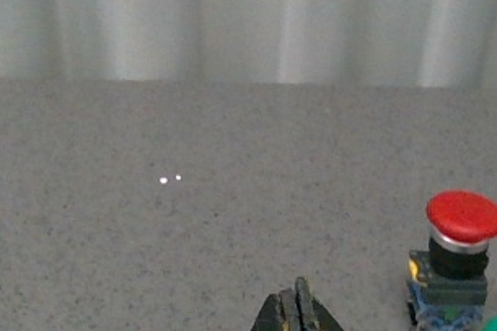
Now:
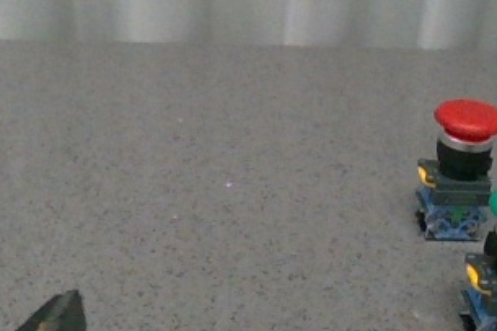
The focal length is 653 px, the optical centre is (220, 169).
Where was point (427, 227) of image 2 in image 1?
[419, 324]
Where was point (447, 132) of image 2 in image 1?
[440, 232]
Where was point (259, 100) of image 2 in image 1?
[248, 154]
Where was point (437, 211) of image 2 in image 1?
[429, 309]
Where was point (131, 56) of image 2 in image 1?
[117, 97]
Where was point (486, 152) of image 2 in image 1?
[482, 252]
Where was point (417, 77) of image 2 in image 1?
[416, 123]
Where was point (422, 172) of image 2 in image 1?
[414, 266]
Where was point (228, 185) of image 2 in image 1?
[210, 264]
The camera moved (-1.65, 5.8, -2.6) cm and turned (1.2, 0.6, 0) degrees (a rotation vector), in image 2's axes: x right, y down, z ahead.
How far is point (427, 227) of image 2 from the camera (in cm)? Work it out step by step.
In image 1: (419, 324)
Lens distortion: small
With the camera's turn undone = (419, 324) rotated by (-1.2, -0.6, 0) degrees = (413, 338)
Parallax in y = 338 - 227 = 111 px
Pixels from centre = 338 - 169 = 169 px
Depth = (focal length * move down - pixels from centre * move ahead) / parallax = (653 * 5.8 - 169 * (-2.6)) / 111 = (3787.4 - (-439.4)) / 111 = 4226.8 / 111 = 38.1 cm
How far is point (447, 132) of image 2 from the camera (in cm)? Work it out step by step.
In image 1: (440, 232)
Lens distortion: small
With the camera's turn undone = (440, 232) rotated by (-1.2, -0.6, 0) degrees = (433, 246)
Parallax in y = 246 - 132 = 114 px
Pixels from centre = 246 - 169 = 77 px
Depth = (focal length * move down - pixels from centre * move ahead) / parallax = (653 * 5.8 - 77 * (-2.6)) / 114 = (3787.4 - (-200.2)) / 114 = 3987.6 / 114 = 35.0 cm
